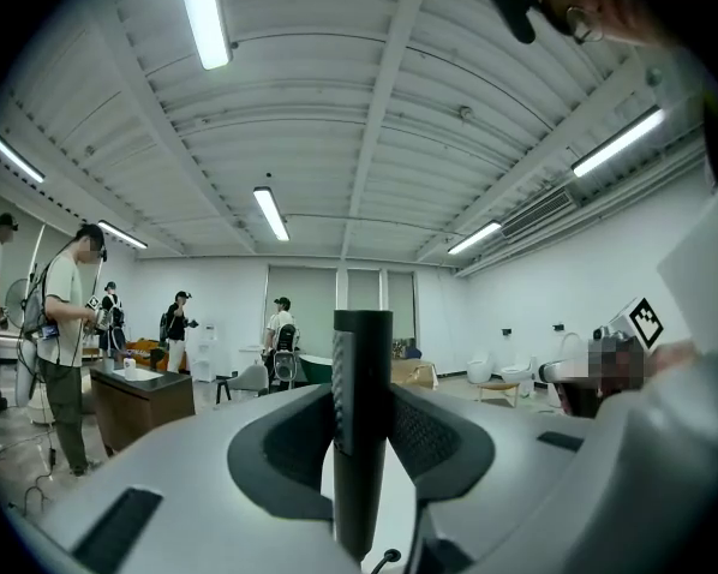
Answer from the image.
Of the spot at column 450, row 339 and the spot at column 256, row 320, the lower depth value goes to the spot at column 256, row 320.
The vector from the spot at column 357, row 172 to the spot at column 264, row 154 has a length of 3 ft.
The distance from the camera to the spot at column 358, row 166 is 5 ft.
